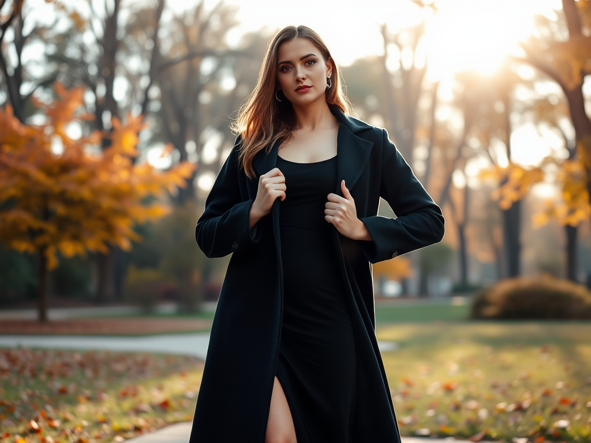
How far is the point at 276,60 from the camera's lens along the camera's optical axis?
2846mm

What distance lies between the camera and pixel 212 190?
2.98 metres

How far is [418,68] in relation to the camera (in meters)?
31.6

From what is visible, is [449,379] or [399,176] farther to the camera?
[449,379]

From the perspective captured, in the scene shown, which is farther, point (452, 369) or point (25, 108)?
point (25, 108)

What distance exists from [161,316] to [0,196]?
8.09 metres

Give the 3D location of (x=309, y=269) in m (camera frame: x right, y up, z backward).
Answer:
(0.05, -0.19, -2.68)

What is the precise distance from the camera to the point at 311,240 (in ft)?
8.91

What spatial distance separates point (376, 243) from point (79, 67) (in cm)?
2503

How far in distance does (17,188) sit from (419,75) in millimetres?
22720

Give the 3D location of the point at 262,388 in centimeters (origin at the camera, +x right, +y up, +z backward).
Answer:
(-12, -62, -253)

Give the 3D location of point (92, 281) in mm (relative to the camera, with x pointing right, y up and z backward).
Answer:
(-11781, -3469, -39500)

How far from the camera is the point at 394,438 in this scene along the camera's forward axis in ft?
8.58

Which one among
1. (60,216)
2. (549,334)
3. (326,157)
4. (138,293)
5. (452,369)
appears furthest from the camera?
(138,293)

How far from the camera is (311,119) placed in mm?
2984

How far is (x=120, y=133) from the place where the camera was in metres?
15.5

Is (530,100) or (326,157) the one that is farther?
(530,100)

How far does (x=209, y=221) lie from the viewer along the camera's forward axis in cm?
285

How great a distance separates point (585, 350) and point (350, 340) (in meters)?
8.79

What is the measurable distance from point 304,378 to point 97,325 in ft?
49.8

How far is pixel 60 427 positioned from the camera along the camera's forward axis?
561 centimetres

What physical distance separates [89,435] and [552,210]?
9696 mm

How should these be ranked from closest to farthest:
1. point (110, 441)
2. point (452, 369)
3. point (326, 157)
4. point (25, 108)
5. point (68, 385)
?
point (326, 157)
point (110, 441)
point (68, 385)
point (452, 369)
point (25, 108)
